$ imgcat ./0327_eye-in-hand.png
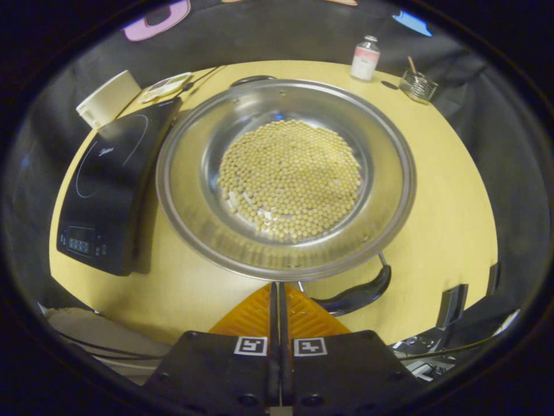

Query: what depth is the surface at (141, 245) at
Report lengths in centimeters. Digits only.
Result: 21.0
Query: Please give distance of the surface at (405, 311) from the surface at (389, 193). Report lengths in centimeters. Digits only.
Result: 17.4
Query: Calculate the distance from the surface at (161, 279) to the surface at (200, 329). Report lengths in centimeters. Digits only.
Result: 8.9
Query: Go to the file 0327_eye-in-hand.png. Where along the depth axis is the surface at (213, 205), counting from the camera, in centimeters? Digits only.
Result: 20.6
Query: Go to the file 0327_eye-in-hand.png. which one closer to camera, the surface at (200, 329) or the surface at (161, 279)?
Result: surface at (200, 329)
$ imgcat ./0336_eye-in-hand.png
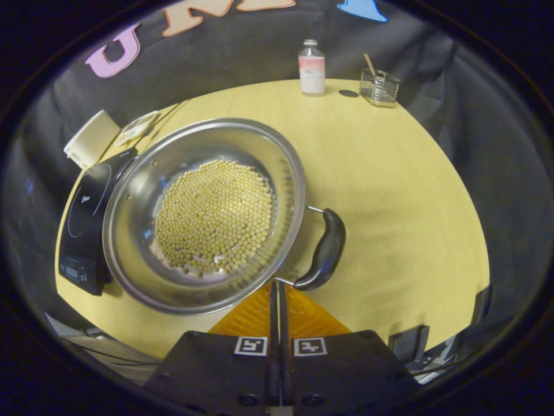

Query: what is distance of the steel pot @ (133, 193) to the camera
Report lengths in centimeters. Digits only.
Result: 22.8
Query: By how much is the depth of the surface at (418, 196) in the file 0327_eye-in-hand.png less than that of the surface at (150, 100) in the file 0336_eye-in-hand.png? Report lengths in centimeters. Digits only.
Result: 21.3
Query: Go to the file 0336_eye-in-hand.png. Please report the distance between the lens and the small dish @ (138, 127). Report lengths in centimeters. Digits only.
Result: 42.6
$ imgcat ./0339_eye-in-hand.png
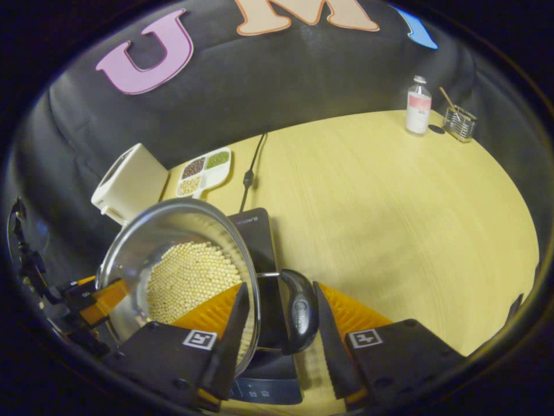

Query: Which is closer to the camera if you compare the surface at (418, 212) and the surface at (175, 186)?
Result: surface at (418, 212)
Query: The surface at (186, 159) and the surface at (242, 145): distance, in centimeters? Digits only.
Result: 17.8
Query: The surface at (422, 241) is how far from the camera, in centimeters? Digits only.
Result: 21.6
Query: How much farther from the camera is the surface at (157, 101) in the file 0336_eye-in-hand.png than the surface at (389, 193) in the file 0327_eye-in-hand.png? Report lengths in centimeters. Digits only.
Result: 28.2
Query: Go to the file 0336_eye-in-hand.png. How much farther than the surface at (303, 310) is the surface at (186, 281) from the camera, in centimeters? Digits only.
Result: 9.5
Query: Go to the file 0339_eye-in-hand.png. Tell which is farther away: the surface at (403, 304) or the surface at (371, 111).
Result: surface at (371, 111)
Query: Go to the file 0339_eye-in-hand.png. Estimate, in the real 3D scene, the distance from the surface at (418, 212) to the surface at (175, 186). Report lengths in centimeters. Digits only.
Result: 57.5
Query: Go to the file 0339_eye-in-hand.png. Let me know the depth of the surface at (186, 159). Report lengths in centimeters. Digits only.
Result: 49.2
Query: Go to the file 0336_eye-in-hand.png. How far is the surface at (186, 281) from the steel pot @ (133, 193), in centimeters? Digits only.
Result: 17.7
